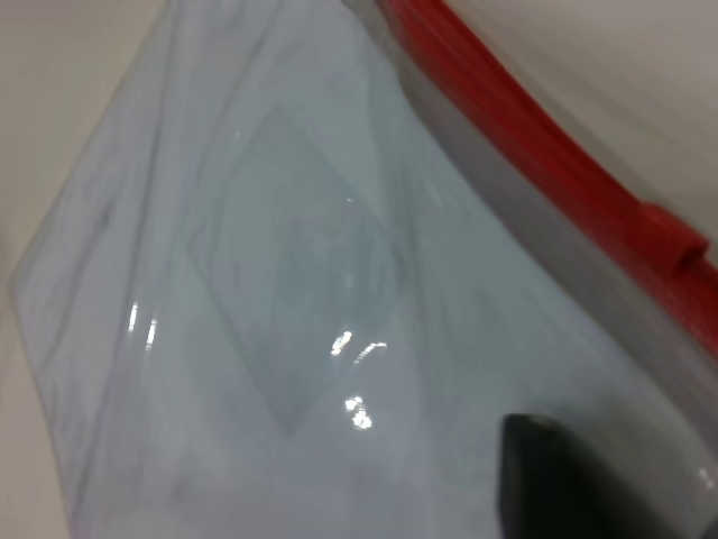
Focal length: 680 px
Q1. depth check: the spot at (536, 81) vs the spot at (17, 133), which is farther
A1. spot at (17, 133)

Q2. what is distance of the spot at (709, 49) to the camera
Use cm.
A2. 14.2

Q3. Depth reading at the spot at (619, 146)? Use cm.
A3. 15.2

Q4. Could you tell me how far apart the spot at (709, 49) and the spot at (17, 133) really are? Use cm.
A4. 35.8

Q5. Has the spot at (649, 154) got more than 7 centimetres of space between it and the camera? Reply YES or NO.
A5. YES

